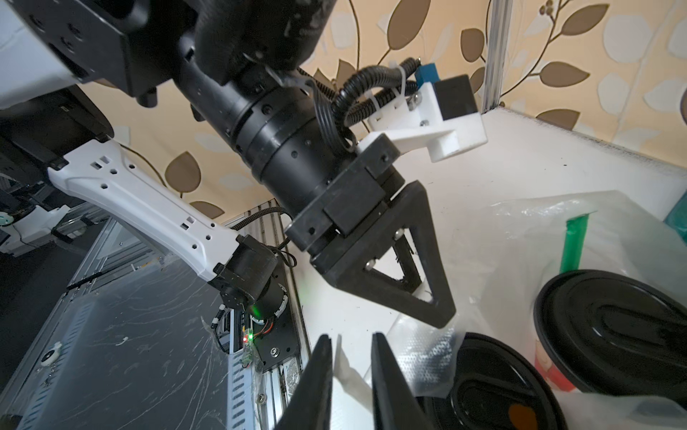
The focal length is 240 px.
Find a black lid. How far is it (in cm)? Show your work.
Pixel: (612, 327)
Endpoints: (605, 393), (622, 276)
Span in pixels = √((622 − 605)² + (393 − 276)²) = 118 px
Actual span ≈ 7.4 cm
Depth = focal length × actual span / span in pixels = 240 × 7.4 / 118 = 15.1 cm
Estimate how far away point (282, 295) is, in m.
0.431
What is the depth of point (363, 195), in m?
0.113
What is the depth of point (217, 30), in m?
0.102
